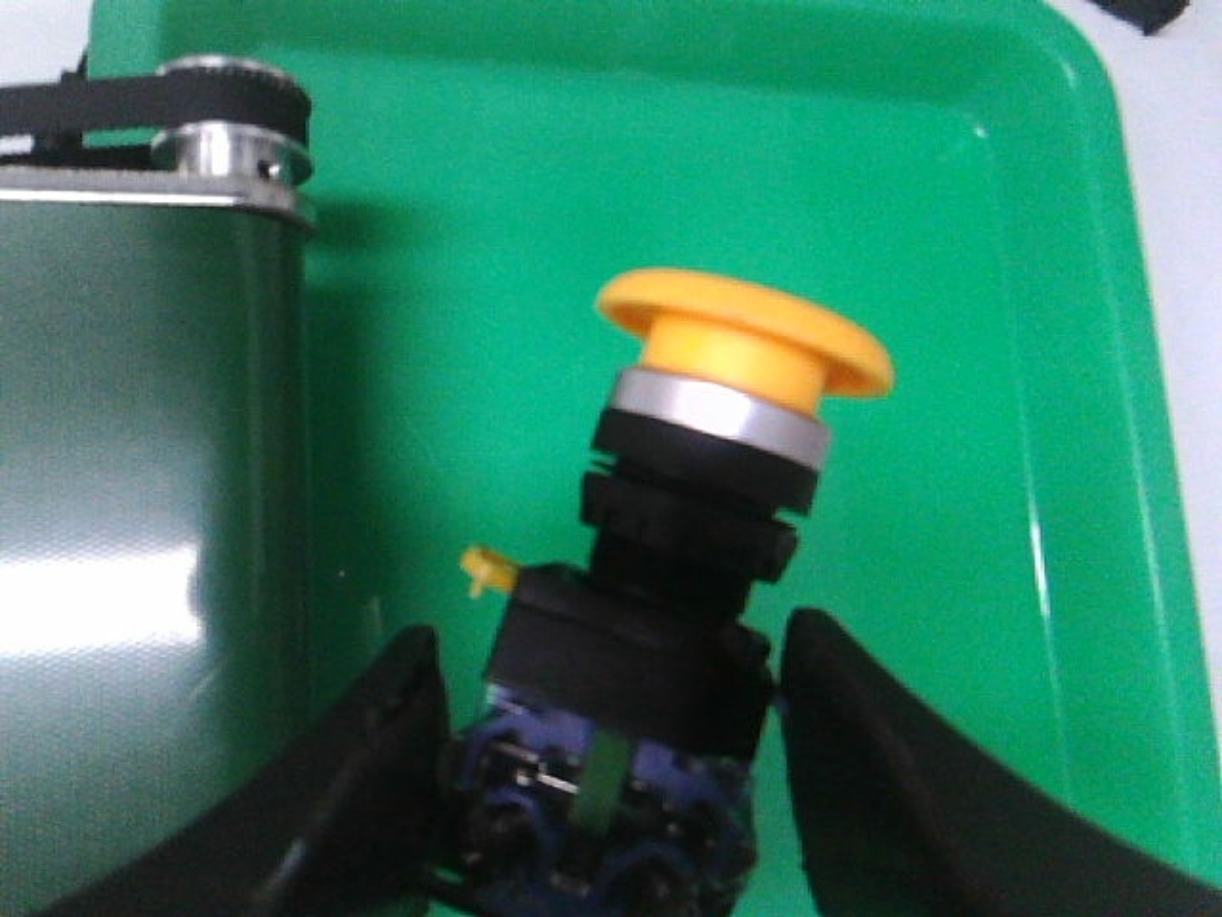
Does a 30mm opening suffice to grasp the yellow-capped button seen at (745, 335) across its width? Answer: yes
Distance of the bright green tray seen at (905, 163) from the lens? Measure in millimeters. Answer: 283mm
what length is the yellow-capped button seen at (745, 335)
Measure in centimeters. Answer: 4.0cm
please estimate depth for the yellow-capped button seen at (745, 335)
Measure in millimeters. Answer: 115mm
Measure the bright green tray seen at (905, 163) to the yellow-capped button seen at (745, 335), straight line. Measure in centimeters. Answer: 19.6cm
